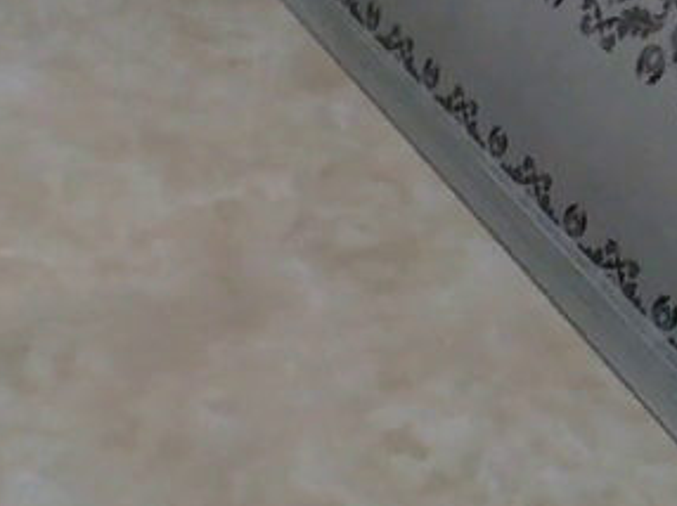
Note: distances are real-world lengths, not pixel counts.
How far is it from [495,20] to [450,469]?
24.3cm

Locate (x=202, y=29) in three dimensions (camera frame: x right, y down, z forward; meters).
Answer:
(-0.062, -0.101, 0.428)

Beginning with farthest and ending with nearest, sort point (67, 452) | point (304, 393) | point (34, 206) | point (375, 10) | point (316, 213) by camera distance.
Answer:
point (375, 10)
point (316, 213)
point (34, 206)
point (304, 393)
point (67, 452)

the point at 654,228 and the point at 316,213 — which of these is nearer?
the point at 316,213

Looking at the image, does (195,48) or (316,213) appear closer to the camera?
(316,213)

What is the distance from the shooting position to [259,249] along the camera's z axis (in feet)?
1.074

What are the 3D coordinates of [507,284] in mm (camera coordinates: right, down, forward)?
(59, 12, 334)

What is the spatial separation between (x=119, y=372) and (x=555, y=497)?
0.439 ft

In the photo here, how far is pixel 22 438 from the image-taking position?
25.4 centimetres

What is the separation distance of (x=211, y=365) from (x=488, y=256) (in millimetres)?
114

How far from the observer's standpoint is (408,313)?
0.316 metres

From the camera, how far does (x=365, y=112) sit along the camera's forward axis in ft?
1.308

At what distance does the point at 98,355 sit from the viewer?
281mm

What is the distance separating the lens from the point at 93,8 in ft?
1.405

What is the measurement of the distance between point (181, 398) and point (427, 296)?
9.6cm

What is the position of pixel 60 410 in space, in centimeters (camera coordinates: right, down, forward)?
(-8.1, 4.6, 26.3)

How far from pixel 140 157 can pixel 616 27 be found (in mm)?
191

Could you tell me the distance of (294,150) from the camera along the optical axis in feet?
1.221

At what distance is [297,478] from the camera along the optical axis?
260mm

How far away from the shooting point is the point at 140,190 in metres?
0.341

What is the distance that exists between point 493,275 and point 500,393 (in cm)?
5.4

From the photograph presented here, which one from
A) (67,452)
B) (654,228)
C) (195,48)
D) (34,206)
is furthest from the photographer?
(195,48)

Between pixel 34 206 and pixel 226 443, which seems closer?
pixel 226 443
